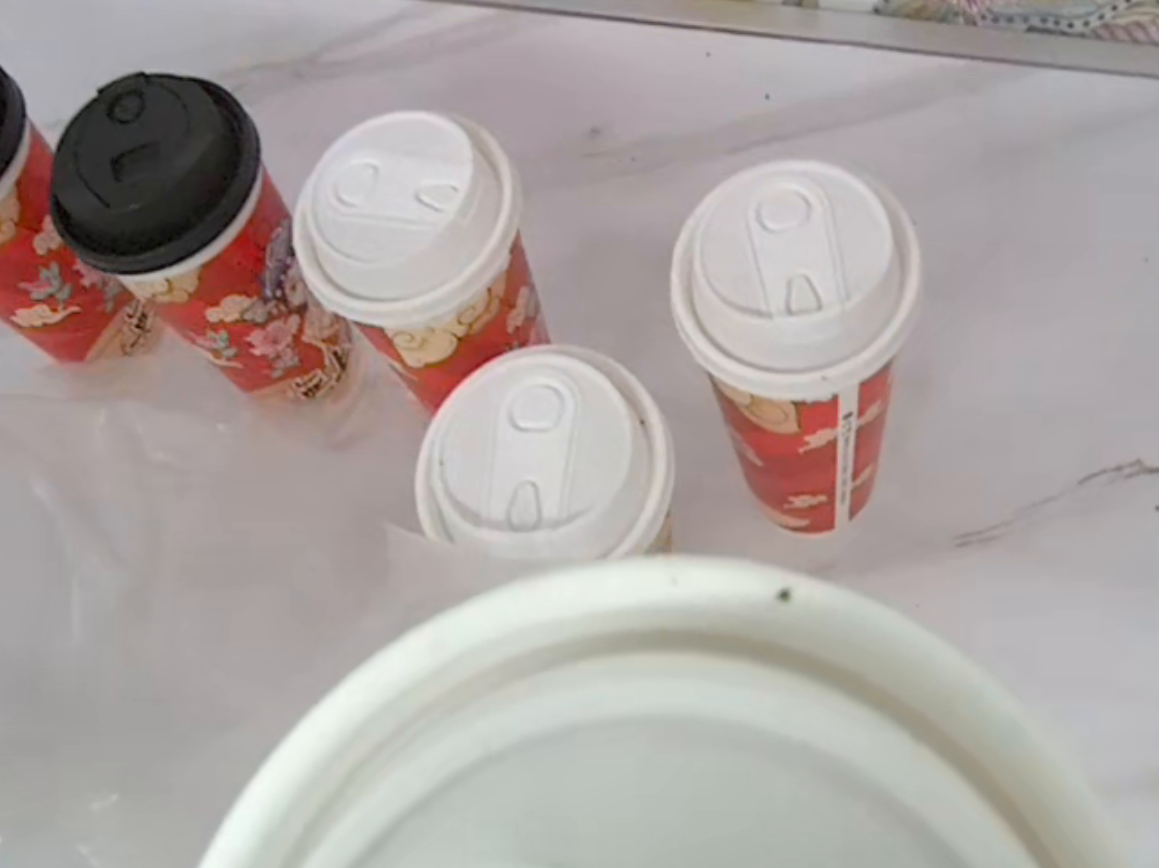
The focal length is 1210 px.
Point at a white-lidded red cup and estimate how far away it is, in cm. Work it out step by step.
Location: (795, 264)
Opposite edges: (673, 313), (892, 368)
Span in the image = √((892 − 673)² + (368 − 313)²) = 226 px
True span ≈ 7.9 cm
Distance from the camera = focal length × true span / span in the image = 1210 × 7.9 / 226 = 42.3 cm
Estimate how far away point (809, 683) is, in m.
0.093
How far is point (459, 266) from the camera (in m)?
0.451
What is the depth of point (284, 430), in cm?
62.8
